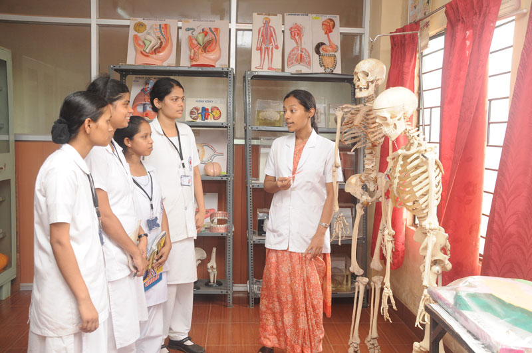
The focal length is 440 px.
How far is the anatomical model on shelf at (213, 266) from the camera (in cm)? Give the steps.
Endpoints: (212, 247), (219, 286)
Physical size ≈ 35.3 cm
Size in the image = √((219 − 212)² + (286 − 247)²) = 40 px
Depth = focal length × physical size ÷ size in the image = 440 × 35.3 ÷ 40 = 388.3 cm
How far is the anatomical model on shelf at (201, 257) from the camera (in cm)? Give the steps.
Endpoints: (196, 247), (198, 266)
Physical size ≈ 17.2 cm
Size in the image = √((198 − 196)² + (266 − 247)²) = 19 px
Depth = focal length × physical size ÷ size in the image = 440 × 17.2 ÷ 19 = 398.3 cm
